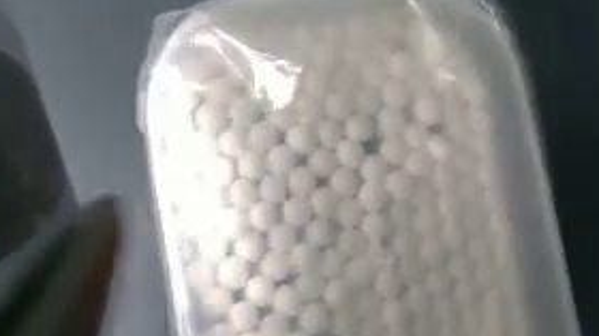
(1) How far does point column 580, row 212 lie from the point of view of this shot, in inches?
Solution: 8.5
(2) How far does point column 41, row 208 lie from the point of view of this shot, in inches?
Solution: 7.2
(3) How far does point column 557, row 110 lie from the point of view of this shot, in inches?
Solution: 8.6
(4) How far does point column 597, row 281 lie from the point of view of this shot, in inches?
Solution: 8.3
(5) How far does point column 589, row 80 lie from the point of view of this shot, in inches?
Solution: 8.8
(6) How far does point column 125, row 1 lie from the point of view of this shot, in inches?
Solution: 8.2
